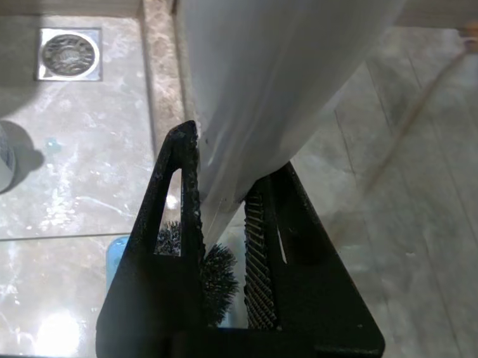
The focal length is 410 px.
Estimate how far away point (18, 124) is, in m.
0.575
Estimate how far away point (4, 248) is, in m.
0.505
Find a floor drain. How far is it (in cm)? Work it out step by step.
Pixel: (68, 51)
Edges: (38, 54), (99, 54)
Size in pixels = 99 - 38 = 61 px
Actual size: about 9.2 cm
Depth = focal length * actual size / size in pixels = 410 * 9.2 / 61 = 61.8 cm
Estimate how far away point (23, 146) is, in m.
0.563
